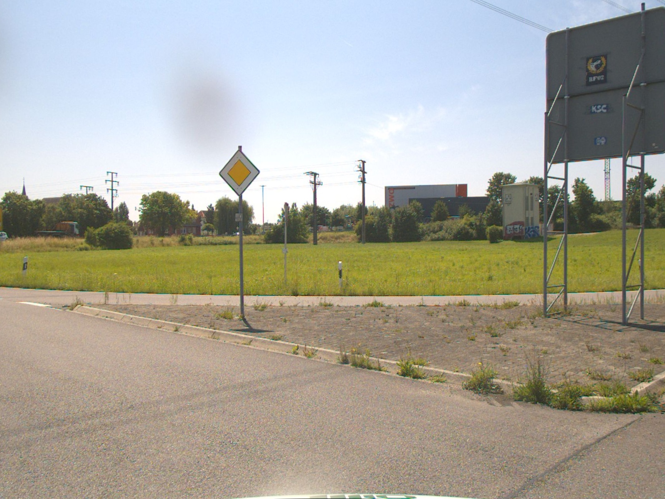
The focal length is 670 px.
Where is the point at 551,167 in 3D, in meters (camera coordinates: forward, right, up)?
(12.80, 4.16, 1.48)

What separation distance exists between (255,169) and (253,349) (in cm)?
376

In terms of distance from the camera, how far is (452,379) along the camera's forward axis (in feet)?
25.0

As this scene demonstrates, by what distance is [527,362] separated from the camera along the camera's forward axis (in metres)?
8.09

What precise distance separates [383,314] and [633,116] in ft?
19.1

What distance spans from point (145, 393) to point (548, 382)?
412 cm

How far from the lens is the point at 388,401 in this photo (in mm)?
6663

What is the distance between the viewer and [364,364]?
27.6ft

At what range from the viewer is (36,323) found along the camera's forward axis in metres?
12.5

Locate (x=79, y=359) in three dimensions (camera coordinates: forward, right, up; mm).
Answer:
(8931, -3373, -1394)

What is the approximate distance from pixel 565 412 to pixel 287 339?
469cm

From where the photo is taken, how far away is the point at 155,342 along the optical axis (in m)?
10.3

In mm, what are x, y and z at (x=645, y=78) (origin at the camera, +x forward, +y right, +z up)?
(12356, 5748, 2985)

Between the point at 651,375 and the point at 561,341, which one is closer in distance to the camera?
the point at 651,375

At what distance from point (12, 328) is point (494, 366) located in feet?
28.0

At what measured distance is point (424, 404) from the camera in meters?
6.51

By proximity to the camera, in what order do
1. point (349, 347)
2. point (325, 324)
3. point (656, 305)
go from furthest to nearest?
point (656, 305) → point (325, 324) → point (349, 347)

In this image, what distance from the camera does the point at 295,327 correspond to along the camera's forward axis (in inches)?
440

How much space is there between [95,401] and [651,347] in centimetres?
709

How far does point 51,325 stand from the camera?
40.2ft

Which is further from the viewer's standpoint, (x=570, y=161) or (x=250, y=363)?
(x=570, y=161)

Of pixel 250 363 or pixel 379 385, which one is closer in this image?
pixel 379 385

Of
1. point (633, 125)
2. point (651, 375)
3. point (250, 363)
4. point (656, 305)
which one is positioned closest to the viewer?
point (651, 375)
